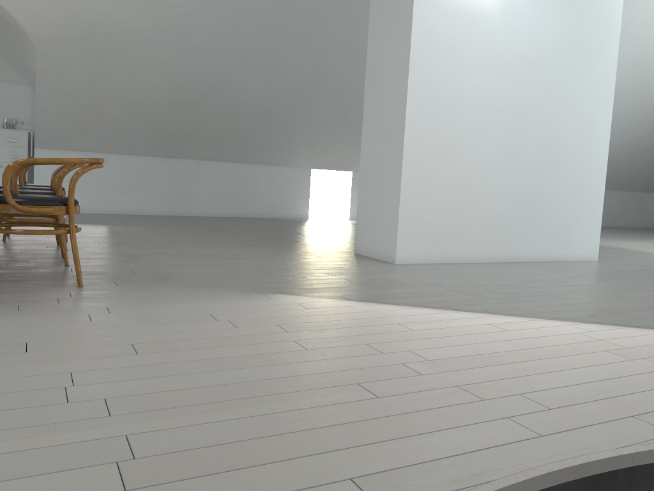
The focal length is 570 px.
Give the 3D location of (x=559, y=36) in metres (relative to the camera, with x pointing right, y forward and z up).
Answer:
(2.28, 5.55, 1.88)

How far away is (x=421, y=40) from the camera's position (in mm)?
4798

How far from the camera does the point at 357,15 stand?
287 inches

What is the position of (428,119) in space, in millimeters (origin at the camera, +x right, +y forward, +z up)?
(884, 4914, 947)

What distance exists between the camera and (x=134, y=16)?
257 inches

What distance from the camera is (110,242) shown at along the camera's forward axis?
5206mm

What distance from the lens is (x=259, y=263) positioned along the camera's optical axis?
177 inches

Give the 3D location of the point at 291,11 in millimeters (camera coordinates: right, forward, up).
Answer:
(-438, 6993, 2674)

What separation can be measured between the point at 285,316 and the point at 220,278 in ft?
3.49

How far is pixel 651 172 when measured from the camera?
13564mm

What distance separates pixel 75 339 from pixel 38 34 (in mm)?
5509

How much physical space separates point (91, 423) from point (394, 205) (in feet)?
12.2

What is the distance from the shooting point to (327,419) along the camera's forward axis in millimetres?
1598

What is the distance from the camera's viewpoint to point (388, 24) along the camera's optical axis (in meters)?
5.05

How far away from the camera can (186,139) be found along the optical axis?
8613 mm

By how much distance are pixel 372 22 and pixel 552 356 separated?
152 inches

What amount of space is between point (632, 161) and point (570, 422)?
12927mm

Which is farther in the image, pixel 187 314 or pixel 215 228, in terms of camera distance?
pixel 215 228

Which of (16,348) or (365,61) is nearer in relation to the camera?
(16,348)

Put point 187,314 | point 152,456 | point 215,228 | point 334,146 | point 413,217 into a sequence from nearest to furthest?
1. point 152,456
2. point 187,314
3. point 413,217
4. point 215,228
5. point 334,146

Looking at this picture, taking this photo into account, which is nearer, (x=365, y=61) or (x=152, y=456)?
(x=152, y=456)

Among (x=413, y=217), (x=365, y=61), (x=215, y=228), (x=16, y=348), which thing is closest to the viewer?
(x=16, y=348)

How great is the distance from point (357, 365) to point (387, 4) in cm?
392
